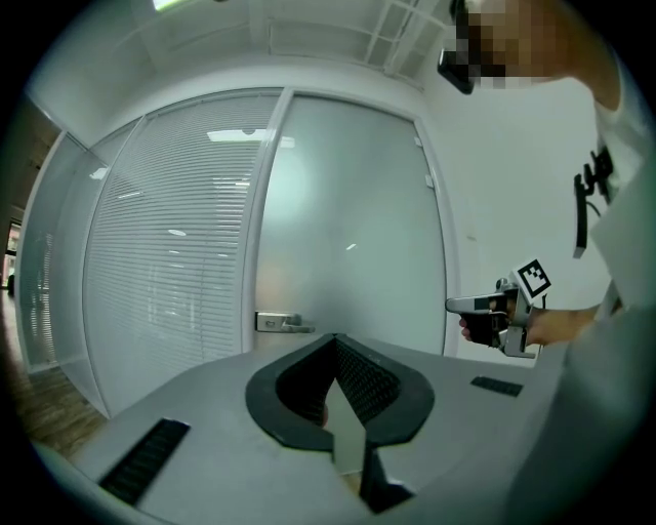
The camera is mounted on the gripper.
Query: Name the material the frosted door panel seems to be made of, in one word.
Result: Glass
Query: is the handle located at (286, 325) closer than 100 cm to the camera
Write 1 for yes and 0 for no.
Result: 1
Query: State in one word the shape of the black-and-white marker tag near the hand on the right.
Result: Square
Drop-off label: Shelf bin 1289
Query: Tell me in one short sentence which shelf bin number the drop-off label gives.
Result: The label gives shelf bin 1289.
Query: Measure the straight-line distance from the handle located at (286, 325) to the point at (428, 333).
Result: The distance from the handle located at (286, 325) to the point at (428, 333) is 64.7 cm.
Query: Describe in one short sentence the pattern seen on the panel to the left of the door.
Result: It has many thin horizontal lines, like closed blinds.
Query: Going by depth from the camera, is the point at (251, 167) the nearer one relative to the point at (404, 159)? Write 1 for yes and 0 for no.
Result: 1
